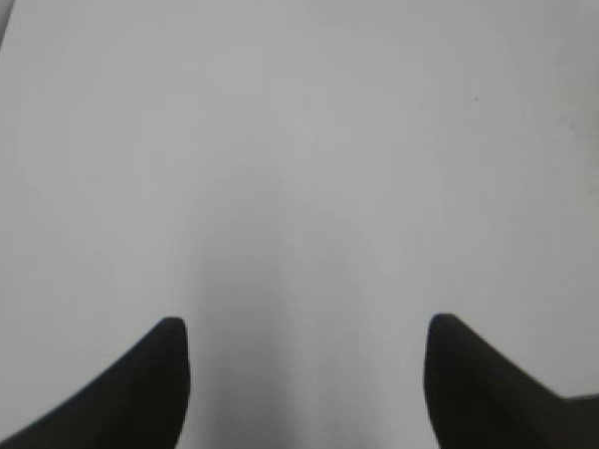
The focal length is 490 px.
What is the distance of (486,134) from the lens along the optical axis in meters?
0.368

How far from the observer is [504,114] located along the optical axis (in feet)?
1.240

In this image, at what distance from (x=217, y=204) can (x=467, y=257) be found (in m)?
0.169

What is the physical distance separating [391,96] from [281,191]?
0.124m

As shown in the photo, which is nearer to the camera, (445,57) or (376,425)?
(376,425)

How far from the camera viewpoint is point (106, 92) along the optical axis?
1.299 ft

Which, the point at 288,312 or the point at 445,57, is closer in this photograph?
the point at 288,312

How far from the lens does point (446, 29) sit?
1.405 ft

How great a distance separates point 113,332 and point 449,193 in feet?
0.771

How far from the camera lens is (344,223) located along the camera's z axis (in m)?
0.332

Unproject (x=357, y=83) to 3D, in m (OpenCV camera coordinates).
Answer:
(0.047, -0.114, 0.398)

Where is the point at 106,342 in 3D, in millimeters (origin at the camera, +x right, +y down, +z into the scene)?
(-113, 69, 292)

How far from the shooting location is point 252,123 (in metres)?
0.378

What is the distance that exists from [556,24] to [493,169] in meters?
0.175

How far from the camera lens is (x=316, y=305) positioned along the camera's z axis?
0.304 m

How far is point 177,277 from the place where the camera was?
313 mm

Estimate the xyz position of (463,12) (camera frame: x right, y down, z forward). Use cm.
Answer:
(14.6, -18.9, 43.9)

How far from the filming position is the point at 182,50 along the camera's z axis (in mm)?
420

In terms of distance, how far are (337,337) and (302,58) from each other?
0.240 meters

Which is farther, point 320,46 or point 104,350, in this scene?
point 320,46

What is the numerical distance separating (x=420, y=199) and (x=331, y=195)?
6.1 centimetres
